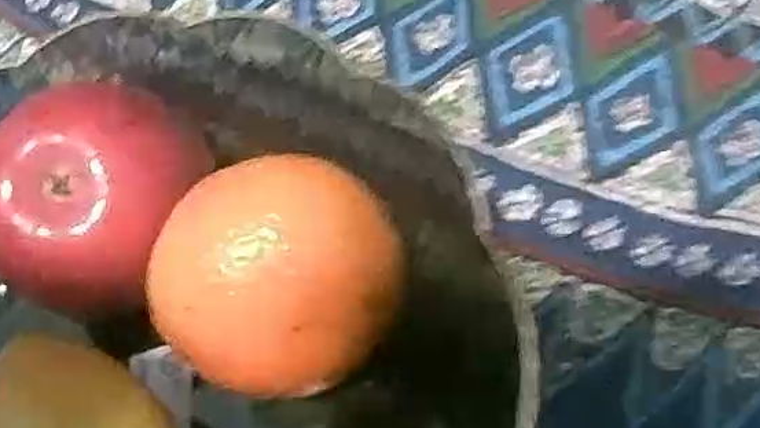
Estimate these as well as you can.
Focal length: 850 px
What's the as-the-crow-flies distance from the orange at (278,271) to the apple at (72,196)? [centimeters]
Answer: Approx. 6 centimeters
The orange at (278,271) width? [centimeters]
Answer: Approx. 6 centimeters
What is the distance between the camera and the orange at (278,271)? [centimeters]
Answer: Approx. 20 centimeters
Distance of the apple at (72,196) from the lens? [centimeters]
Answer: Approx. 22 centimeters
